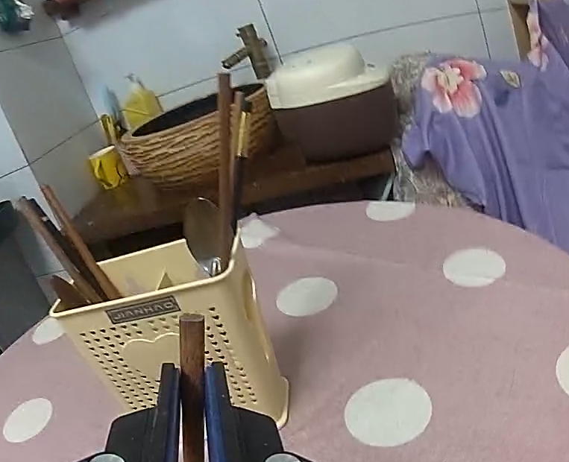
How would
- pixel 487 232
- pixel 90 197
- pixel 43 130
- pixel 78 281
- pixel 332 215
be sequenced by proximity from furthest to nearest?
pixel 90 197, pixel 43 130, pixel 332 215, pixel 487 232, pixel 78 281

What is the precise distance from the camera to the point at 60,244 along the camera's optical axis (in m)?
0.33

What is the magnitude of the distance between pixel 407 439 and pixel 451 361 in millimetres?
84

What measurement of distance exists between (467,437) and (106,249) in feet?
2.99

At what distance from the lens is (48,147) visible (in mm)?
1042

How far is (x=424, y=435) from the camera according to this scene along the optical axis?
30.1 centimetres

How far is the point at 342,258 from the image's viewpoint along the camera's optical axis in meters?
0.55

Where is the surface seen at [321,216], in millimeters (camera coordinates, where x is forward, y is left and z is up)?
(662, -53, 21)

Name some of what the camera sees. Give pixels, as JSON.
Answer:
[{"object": "holder", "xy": [169, 346]}, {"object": "single dark wooden chopstick", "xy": [192, 450]}]

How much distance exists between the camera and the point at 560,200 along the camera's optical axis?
75.1 centimetres

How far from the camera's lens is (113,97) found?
1259 millimetres

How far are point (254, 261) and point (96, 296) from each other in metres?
0.28

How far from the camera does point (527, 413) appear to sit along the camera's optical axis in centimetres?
28.5

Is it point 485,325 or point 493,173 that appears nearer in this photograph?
point 485,325

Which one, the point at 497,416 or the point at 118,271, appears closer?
the point at 497,416

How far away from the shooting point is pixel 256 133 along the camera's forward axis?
937 millimetres

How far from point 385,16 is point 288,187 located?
62.3 cm

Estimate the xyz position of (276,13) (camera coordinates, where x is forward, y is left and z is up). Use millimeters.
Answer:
(1145, 0, 586)
